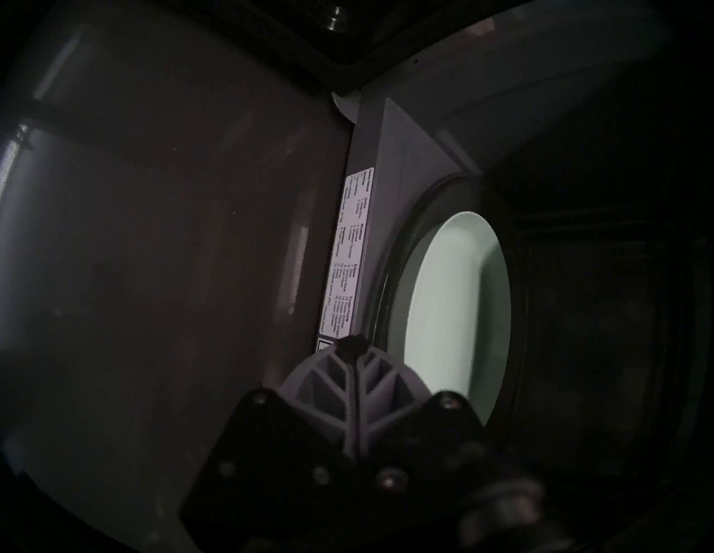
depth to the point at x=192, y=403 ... 5.4 inches
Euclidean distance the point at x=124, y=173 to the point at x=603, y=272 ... 19.6 inches
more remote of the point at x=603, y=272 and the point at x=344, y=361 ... the point at x=603, y=272
